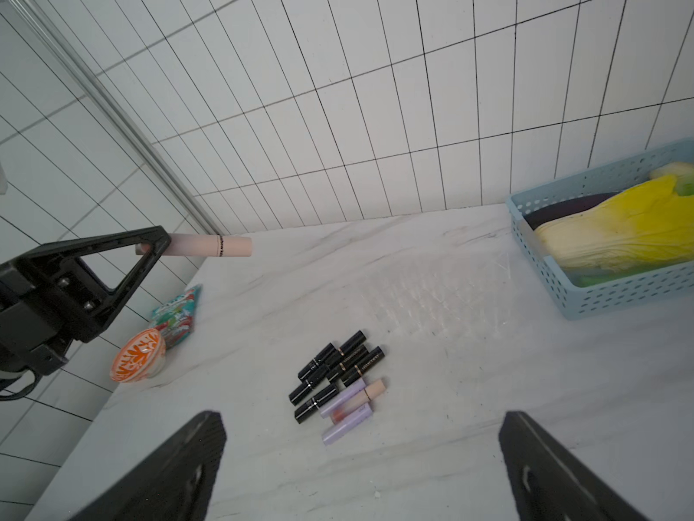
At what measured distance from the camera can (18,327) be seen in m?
0.199

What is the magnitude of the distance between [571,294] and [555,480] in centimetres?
38.3

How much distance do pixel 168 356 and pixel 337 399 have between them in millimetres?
458

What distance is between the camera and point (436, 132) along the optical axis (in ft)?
1.907

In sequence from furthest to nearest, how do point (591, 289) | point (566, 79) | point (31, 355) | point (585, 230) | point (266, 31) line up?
point (266, 31) → point (566, 79) → point (585, 230) → point (591, 289) → point (31, 355)

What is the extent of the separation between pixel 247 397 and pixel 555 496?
1.815 ft

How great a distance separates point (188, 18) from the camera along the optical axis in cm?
56.1

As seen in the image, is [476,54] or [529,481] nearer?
[529,481]

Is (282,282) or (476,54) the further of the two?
(282,282)

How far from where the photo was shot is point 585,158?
1.681 ft

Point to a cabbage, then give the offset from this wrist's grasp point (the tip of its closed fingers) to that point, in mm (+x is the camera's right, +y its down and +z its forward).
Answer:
(633, 225), offset (389, -96, 285)

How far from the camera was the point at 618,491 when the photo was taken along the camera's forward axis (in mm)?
292

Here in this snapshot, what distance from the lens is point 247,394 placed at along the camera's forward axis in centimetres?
54.3

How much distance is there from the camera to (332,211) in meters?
0.796

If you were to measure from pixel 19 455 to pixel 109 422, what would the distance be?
0.153m

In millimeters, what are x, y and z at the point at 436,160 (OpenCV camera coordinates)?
(194, -202, 621)

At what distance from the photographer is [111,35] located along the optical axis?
627 mm

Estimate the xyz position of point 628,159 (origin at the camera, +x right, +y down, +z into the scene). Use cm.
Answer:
(46.5, -15.4, 45.7)
